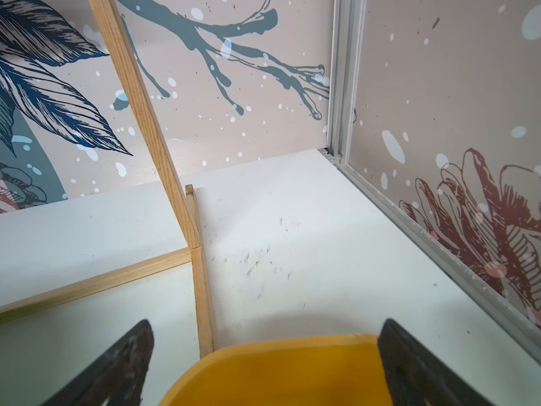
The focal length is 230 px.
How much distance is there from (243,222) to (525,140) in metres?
0.31

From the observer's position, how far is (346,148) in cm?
51.3

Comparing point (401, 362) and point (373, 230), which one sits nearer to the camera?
point (401, 362)

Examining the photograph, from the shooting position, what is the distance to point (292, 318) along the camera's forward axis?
0.704 ft

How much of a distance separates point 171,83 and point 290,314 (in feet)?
1.37

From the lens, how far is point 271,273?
0.26m

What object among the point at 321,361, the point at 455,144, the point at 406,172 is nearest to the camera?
the point at 321,361

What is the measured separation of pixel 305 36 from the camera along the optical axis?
1.432ft

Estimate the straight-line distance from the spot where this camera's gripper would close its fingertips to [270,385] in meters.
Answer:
0.08

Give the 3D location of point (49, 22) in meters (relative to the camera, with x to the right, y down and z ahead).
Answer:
(-0.338, -0.257, 0.336)

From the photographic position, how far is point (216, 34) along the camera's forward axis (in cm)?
40.0

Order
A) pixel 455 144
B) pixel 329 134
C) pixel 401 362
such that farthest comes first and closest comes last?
pixel 329 134
pixel 455 144
pixel 401 362

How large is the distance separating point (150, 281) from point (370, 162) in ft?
1.37

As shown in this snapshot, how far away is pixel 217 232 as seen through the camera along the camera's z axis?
1.028 feet

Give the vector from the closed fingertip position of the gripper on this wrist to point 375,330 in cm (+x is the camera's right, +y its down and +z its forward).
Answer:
(9.3, 5.4, 10.7)

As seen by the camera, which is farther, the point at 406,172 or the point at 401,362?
the point at 406,172

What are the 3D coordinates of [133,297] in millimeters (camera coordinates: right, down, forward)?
(-149, 95, 243)

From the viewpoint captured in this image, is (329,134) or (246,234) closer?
(246,234)

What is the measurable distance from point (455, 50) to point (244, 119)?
0.34 m

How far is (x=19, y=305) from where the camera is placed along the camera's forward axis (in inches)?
9.10

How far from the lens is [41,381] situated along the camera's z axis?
0.19 m

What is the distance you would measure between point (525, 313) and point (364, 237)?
17.2 centimetres

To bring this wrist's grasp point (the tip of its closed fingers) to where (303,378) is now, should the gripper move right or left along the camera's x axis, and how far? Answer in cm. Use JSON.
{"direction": "right", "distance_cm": 2.3}

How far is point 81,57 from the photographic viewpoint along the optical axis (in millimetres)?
366

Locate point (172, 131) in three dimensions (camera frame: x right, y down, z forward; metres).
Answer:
(-0.199, -0.134, 0.453)

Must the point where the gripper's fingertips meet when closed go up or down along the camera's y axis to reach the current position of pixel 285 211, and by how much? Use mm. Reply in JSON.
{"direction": "up", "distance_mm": 38}

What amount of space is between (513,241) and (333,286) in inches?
7.63
